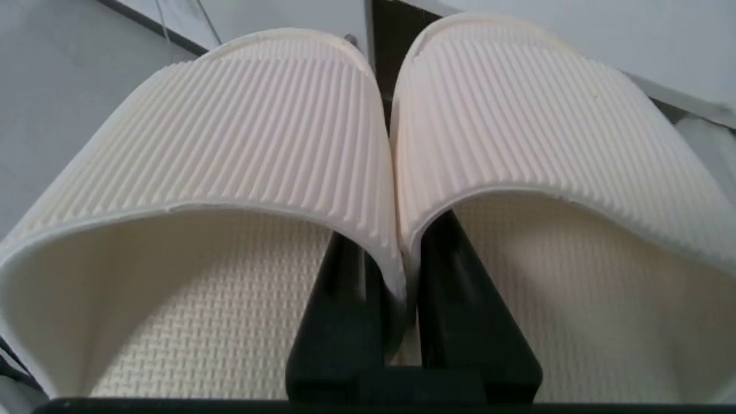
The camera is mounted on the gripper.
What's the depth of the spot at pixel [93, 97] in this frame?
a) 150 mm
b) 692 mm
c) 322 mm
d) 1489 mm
d
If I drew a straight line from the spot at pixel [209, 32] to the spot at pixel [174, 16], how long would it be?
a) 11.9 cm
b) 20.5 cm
b
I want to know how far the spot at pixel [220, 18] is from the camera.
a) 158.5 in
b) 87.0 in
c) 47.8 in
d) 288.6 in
c
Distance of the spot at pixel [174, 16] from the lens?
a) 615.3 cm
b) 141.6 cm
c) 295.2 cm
b
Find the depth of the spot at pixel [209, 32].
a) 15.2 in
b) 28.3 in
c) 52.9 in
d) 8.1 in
c
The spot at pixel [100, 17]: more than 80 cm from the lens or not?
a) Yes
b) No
a
